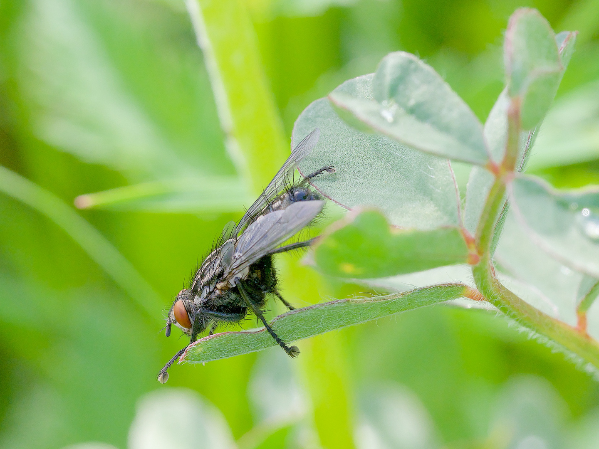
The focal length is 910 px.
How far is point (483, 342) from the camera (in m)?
0.058
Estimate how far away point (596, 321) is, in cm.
3.6
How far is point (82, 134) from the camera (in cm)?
5.8
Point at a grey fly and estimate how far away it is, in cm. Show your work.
Pixel: (250, 257)
Opposite edges: (163, 381), (318, 130)
Size in the image = sqrt((318 - 163)^2 + (381 - 130)^2) = 295 px
True size: about 1.5 cm
Distance from the camera = focal length * true size / size in the image = 910 * 1.5 / 295 = 4.6 cm
